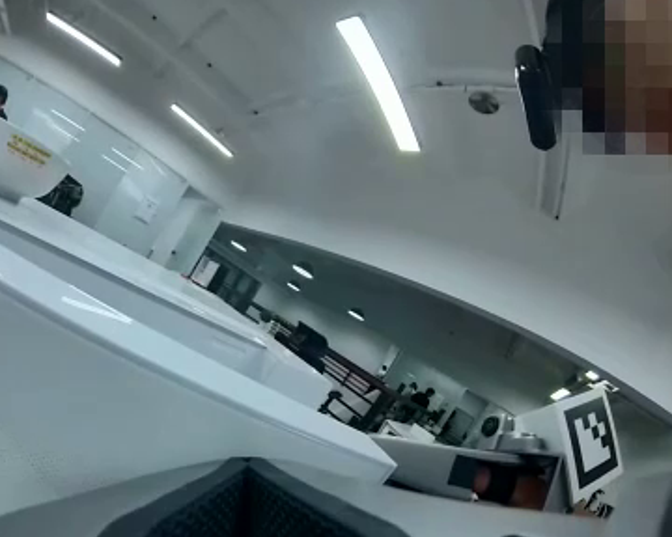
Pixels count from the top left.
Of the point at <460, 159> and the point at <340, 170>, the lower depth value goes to the point at <460, 159>.
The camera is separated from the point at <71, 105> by 300 cm.
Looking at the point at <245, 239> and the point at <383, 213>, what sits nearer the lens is the point at <383, 213>.
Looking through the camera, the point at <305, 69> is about 332 cm away.
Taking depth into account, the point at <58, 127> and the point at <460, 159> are 567 cm apart.
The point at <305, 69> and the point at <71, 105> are 364 cm apart.
